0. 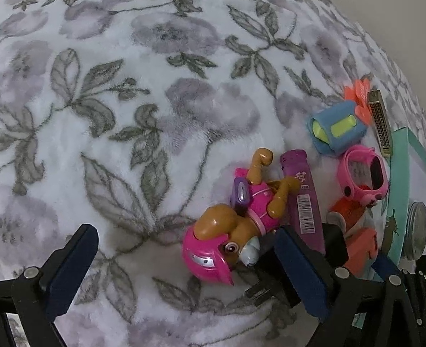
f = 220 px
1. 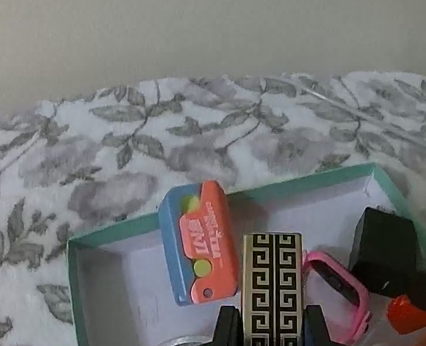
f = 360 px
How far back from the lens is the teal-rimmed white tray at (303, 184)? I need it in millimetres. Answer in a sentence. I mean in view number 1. The camera is 248 millimetres from the teal-rimmed white tray at (303, 184).
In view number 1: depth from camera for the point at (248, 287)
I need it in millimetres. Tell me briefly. Roughly 112 millimetres from the viewpoint.
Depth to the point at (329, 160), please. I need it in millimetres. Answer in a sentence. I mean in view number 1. I'd estimate 294 millimetres.
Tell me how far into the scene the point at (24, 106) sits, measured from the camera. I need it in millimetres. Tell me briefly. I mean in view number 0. Around 109 millimetres.
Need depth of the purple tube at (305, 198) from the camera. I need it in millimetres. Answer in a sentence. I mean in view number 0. Its depth is about 129 millimetres.
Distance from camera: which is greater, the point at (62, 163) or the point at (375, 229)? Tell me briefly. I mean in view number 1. Farther: the point at (62, 163)
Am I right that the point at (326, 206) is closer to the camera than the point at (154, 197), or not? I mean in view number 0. No
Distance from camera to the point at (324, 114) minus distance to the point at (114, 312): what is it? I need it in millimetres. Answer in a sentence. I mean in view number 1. My estimate is 139 millimetres.
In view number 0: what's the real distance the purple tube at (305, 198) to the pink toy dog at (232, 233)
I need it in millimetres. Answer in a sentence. My estimate is 55 millimetres.
